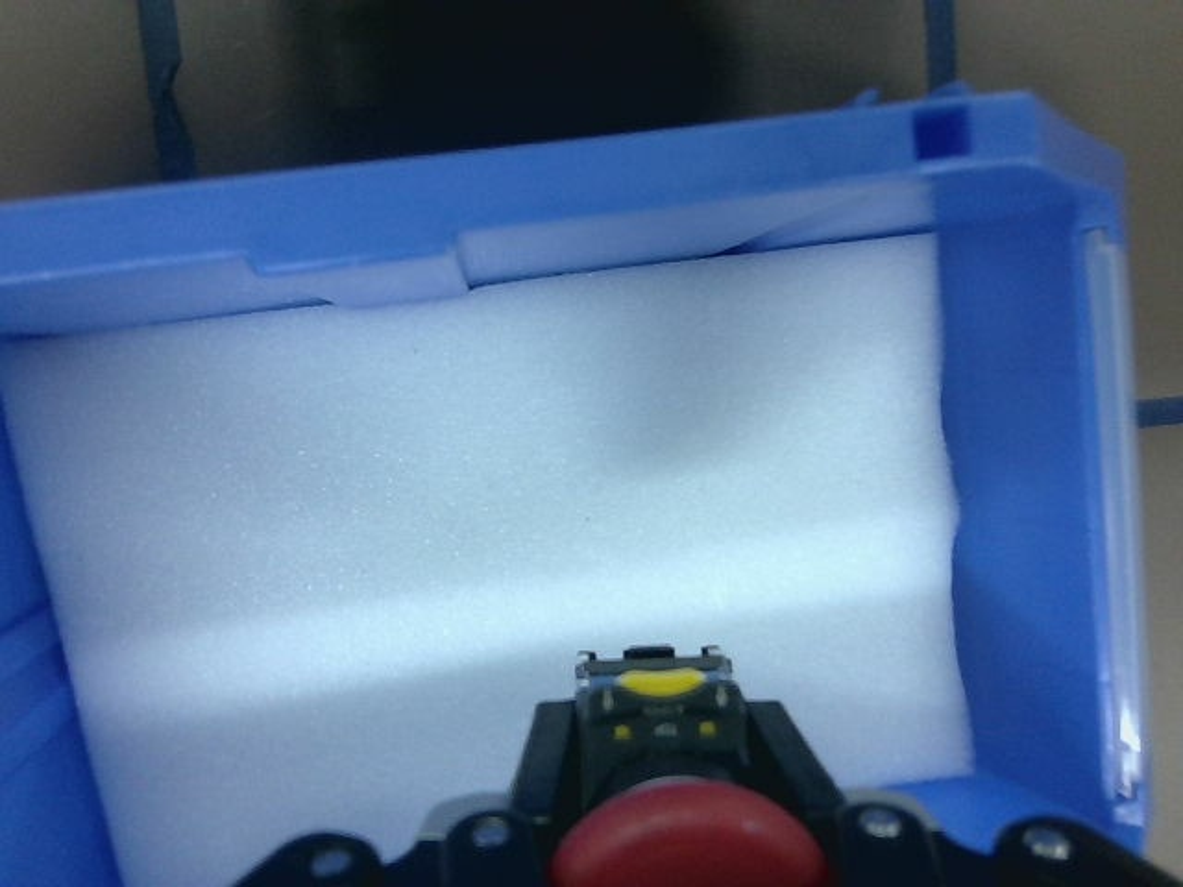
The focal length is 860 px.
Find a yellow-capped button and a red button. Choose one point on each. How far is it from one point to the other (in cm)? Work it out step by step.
Yellow-capped button: at (671, 682), depth ≈ 14.1 cm
Red button: at (699, 832), depth ≈ 10.7 cm
Gap in the image plane ≈ 0.9 cm
Depth gap = 14.1 − 10.7 = 3.4 cm
Distance = √(gap in the image plane² + depth gap²) = √(0.9² + 3.4²) = 3.5 cm
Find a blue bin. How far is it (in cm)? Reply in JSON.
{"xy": [742, 189], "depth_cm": 13.5}
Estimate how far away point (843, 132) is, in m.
0.135
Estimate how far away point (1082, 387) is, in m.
0.225
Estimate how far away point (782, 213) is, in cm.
17.0
